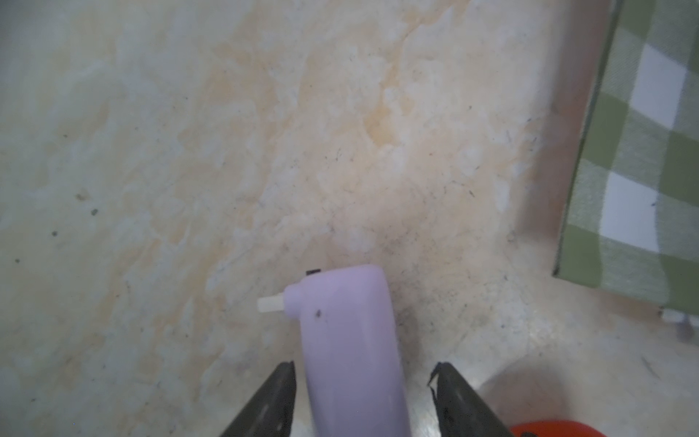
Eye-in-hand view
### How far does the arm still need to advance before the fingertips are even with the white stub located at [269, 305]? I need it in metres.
0.02 metres.

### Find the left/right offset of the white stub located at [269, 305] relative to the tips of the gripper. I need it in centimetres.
4 centimetres left.

